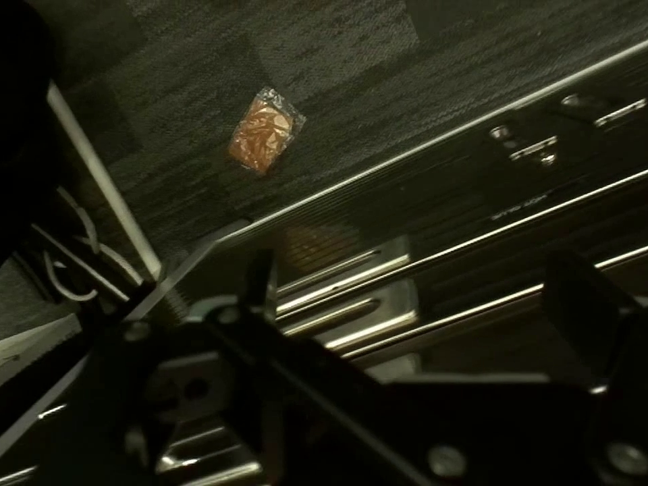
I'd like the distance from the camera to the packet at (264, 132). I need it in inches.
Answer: ~46.5 in
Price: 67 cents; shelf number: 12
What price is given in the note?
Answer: The price given is 67 cents.
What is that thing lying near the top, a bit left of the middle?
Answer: A clear-wrapped, orange-brown packet
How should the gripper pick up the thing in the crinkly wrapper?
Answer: Grip it gently by its sides so the wrapper doesn't tear and the contents aren't crushed.
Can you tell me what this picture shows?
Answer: A dim view past dark gripper parts shows a small shiny wrapped item on a grey carpet, beside metal rails and some pale cables.
